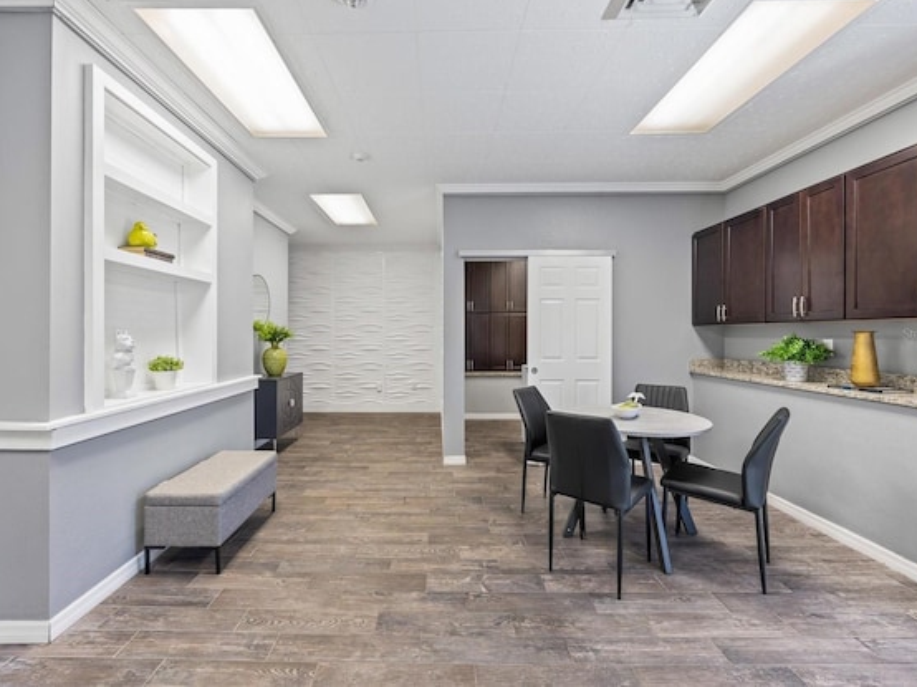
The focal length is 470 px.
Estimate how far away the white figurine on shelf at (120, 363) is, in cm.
260.5
